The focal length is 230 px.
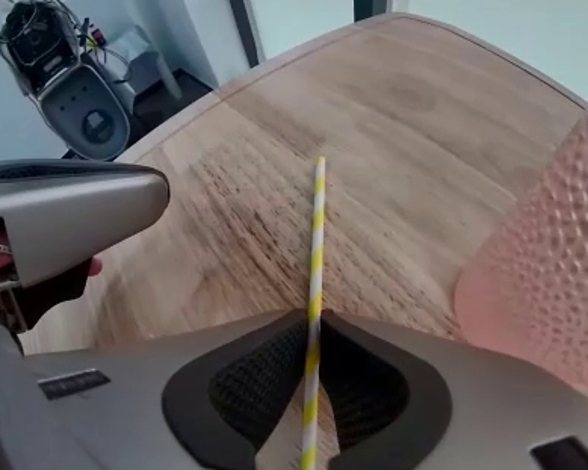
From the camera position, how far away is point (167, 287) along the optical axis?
0.443ft

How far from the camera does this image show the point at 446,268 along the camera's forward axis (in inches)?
4.19

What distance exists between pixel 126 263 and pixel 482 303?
0.221 m

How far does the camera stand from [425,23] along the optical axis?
22.8 cm

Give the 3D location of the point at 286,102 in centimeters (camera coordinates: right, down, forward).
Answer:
(-0.9, -12.0, 18.5)

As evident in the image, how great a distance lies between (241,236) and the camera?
0.456 ft

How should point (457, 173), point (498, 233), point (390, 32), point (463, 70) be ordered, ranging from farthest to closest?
point (390, 32) → point (463, 70) → point (457, 173) → point (498, 233)

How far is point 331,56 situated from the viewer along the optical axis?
0.209 metres

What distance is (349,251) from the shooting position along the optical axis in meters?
0.122

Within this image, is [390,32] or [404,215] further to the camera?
[390,32]

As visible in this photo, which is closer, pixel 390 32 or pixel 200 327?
pixel 200 327

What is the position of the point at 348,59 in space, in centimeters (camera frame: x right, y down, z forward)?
(5.8, -19.2, 20.1)

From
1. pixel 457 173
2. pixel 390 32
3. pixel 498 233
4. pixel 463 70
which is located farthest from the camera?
pixel 390 32

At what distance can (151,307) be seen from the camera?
0.432 ft

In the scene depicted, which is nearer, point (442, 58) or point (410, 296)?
point (410, 296)

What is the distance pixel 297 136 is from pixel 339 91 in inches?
2.73

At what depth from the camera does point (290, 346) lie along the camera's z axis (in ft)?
0.323

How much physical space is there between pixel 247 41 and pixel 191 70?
2.316ft

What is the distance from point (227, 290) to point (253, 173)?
0.266 feet

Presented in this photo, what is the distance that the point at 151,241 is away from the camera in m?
0.151

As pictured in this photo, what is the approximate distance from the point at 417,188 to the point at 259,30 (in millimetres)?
1505

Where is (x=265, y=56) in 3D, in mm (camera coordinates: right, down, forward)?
(-211, -1135, 1197)

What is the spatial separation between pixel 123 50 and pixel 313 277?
160.0 centimetres
